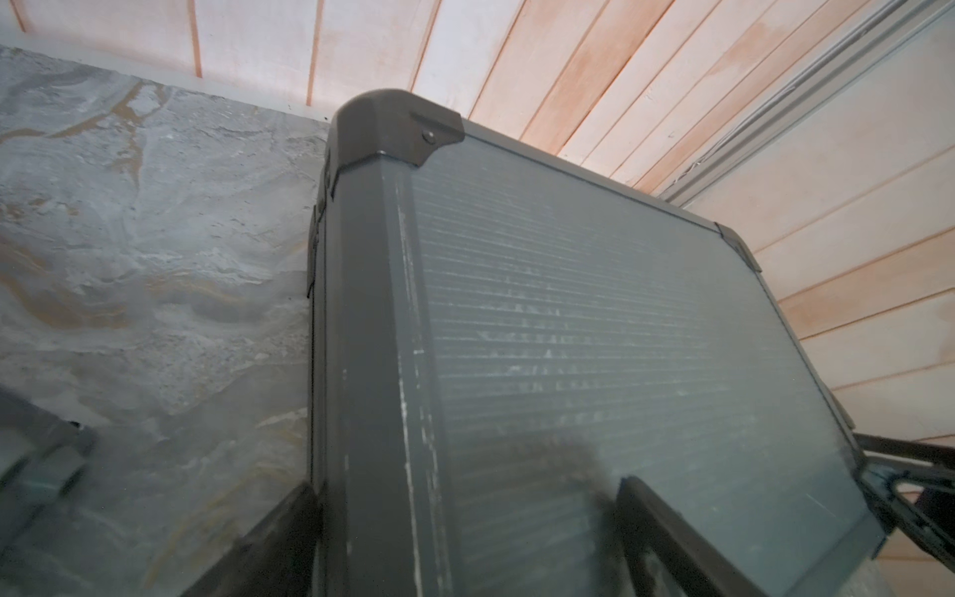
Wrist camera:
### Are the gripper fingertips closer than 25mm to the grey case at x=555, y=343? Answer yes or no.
no

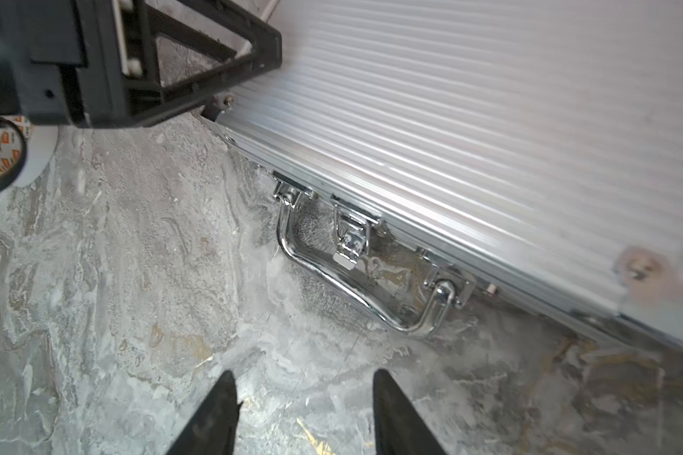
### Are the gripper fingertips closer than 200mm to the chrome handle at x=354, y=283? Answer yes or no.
yes

